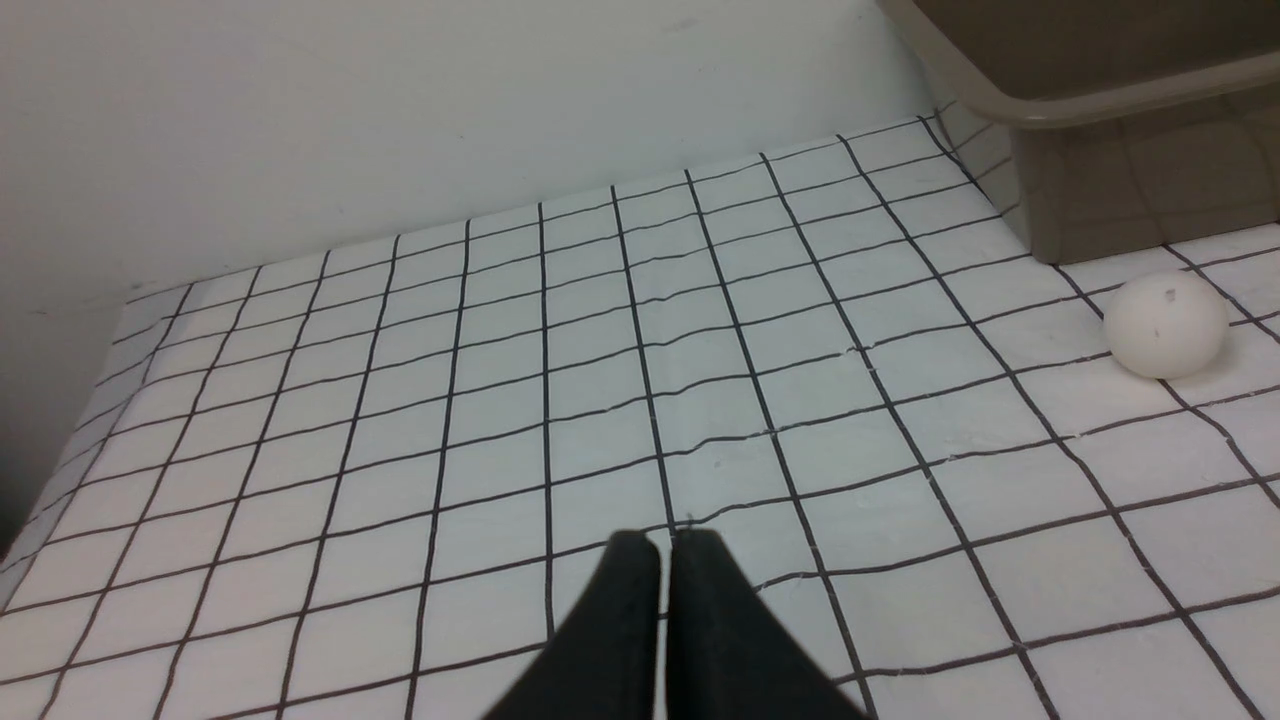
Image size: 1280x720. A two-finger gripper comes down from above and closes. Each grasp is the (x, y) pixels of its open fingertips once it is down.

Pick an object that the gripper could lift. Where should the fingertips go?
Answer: [[1071, 338], [1255, 358]]

